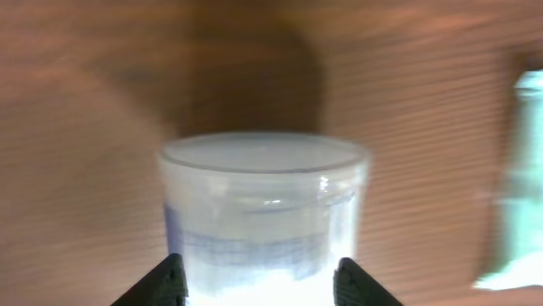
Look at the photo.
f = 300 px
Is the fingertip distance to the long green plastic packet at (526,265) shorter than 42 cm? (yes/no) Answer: Yes.
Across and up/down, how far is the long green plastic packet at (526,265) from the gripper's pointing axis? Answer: Right by 16.7 cm and down by 6.8 cm.
